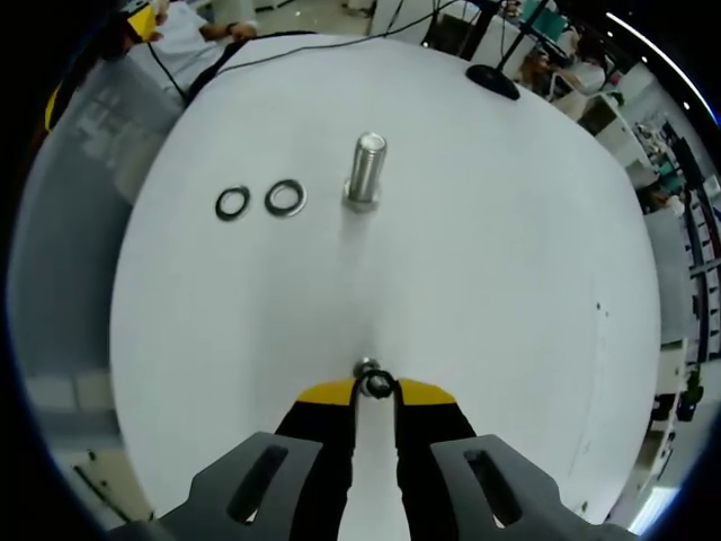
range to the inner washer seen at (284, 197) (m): 0.180
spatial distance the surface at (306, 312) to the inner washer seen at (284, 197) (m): 0.094
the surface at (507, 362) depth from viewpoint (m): 0.176
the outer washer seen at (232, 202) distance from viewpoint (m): 0.173
